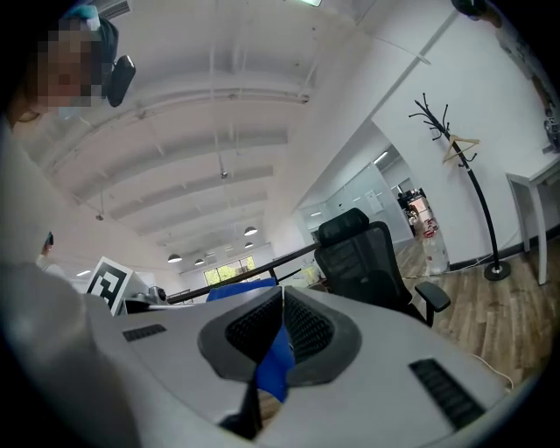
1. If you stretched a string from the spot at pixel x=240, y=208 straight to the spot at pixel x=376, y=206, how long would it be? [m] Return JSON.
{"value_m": 4.79}
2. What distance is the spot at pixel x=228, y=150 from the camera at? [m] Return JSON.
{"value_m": 2.69}
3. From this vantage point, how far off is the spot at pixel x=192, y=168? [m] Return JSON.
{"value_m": 2.79}
